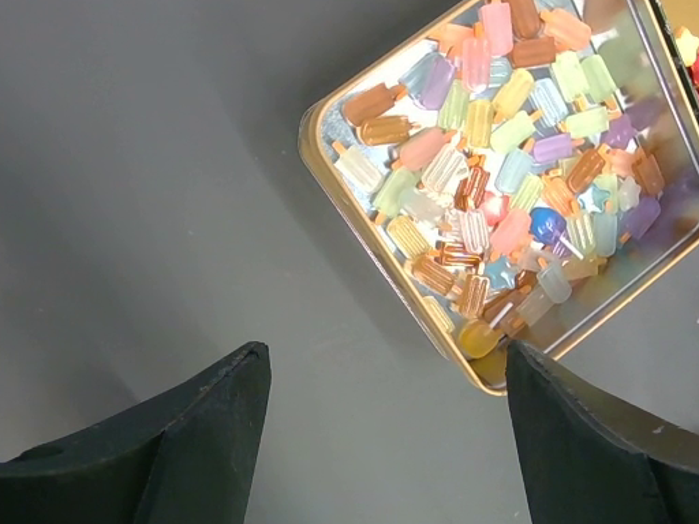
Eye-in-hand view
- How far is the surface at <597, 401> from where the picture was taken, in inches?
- Approx. 3.7 in.
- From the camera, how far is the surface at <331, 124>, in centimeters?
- Approx. 28.8 cm.
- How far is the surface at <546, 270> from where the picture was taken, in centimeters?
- Approx. 32.5 cm.
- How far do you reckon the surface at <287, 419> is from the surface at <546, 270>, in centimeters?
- Approx. 18.3 cm.
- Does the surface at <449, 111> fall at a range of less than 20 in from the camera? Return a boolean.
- True
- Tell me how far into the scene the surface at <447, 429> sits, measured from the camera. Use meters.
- Approx. 0.345 m.
